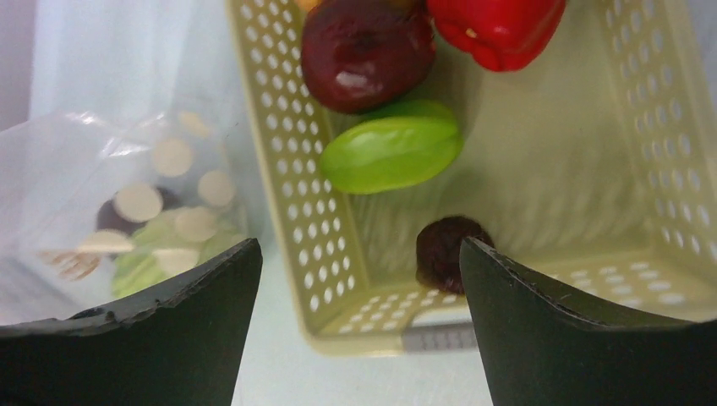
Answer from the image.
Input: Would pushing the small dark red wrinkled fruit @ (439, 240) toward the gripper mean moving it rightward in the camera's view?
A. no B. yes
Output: A.
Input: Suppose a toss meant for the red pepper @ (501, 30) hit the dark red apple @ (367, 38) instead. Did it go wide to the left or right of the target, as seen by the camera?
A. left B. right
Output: A.
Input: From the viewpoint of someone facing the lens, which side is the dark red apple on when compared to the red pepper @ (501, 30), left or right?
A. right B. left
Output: A.
